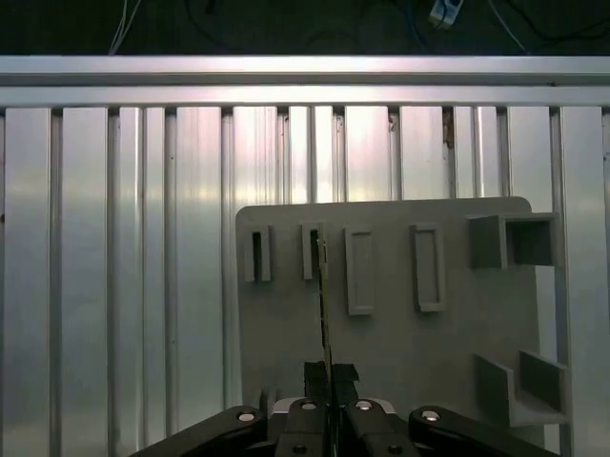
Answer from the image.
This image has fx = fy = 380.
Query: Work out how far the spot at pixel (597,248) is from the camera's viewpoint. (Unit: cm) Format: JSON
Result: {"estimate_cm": 27.0}
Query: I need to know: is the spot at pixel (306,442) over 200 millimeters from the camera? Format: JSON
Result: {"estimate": false}
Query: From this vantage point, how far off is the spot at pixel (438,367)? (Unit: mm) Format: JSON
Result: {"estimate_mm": 257}
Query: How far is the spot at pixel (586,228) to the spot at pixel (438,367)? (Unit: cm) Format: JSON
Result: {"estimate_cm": 14.8}
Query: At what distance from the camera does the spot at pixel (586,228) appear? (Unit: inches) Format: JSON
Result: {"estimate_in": 10.7}
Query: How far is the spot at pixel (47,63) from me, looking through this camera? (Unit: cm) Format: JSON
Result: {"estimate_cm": 26.1}
